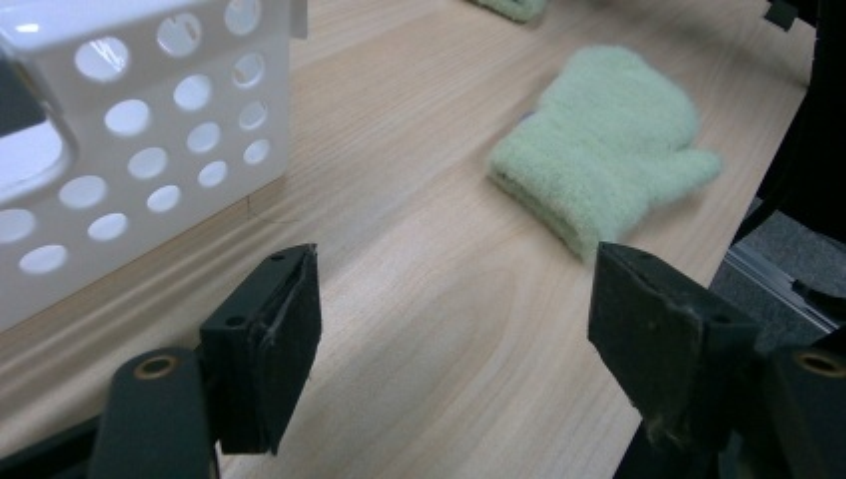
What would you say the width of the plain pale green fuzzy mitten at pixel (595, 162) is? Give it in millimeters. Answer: That'd be about 65 mm.
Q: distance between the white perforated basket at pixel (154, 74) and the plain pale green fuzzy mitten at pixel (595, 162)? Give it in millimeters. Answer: Estimated: 144 mm.
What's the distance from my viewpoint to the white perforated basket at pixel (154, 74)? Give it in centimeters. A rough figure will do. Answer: Looks like 9 cm.
